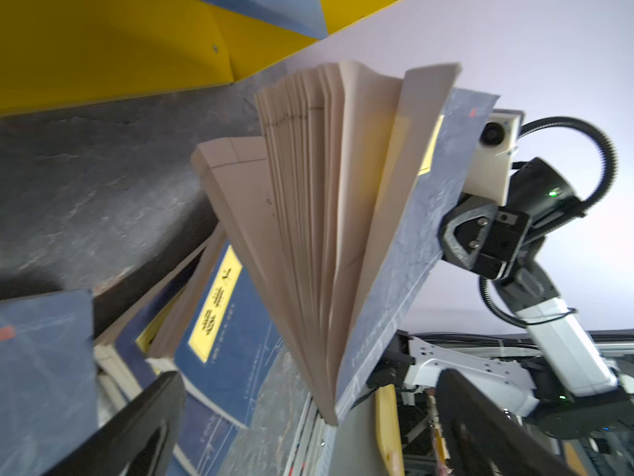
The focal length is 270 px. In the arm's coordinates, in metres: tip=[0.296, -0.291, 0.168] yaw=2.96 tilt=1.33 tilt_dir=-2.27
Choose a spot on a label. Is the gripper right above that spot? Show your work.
Label: pixel (219, 294)
Where the gripper would land: (72, 396)
Gap right in the image: about 0.074 m
Gap up in the image: about 0.073 m
Image right, in the arm's axes = (cos(yaw), sin(yaw)) = (cos(2.96), sin(2.96)) = (-0.984, 0.181)
Image up, in the arm's axes = (-sin(yaw), cos(yaw)) = (-0.181, -0.984)
Move = gap right * image right + gap up * image up = 0.074 * (-0.984, 0.181) + 0.073 * (-0.181, -0.984) = (-0.086, -0.058) m
Goal = tip + move = (0.296, -0.291) + (-0.086, -0.058) = (0.210, -0.349) m
Distance to move = sqrt((-0.086)^2 + (-0.058)^2) = 0.104 m
Lined up (within 0.02 m)? 0.104 >= 0.02, so no
